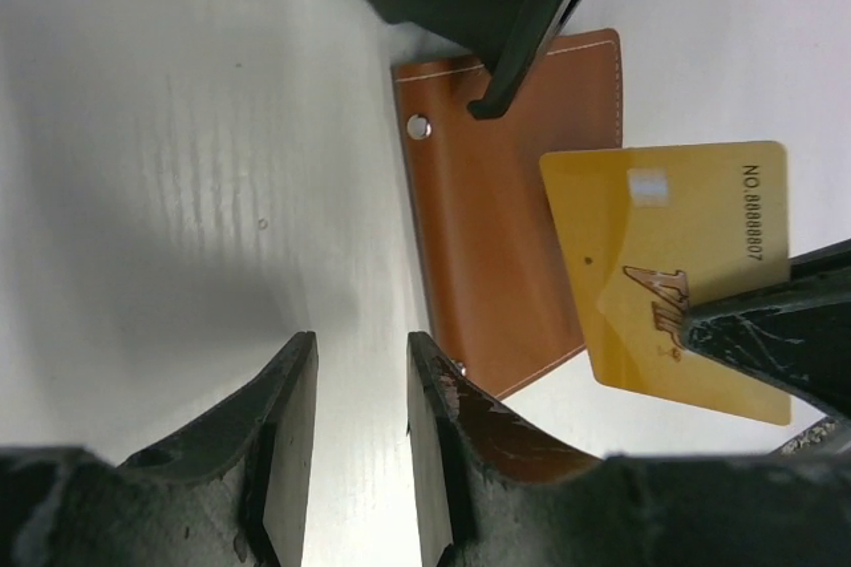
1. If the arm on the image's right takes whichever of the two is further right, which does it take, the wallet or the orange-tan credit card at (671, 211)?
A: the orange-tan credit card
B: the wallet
A
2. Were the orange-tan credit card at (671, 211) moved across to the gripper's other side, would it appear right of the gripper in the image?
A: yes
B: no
B
